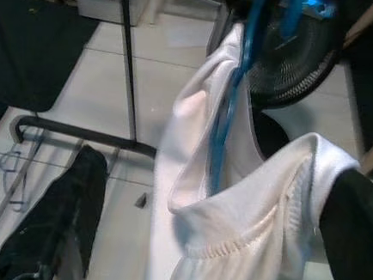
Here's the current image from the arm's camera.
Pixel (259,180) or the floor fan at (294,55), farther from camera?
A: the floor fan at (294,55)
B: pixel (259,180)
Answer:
A
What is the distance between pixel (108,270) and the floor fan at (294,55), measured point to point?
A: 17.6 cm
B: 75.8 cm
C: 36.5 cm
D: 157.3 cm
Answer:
B
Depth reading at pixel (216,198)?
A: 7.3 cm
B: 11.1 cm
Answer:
B
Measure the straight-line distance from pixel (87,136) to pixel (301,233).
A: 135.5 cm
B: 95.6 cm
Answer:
B
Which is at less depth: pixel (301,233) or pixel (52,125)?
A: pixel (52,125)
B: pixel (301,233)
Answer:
B
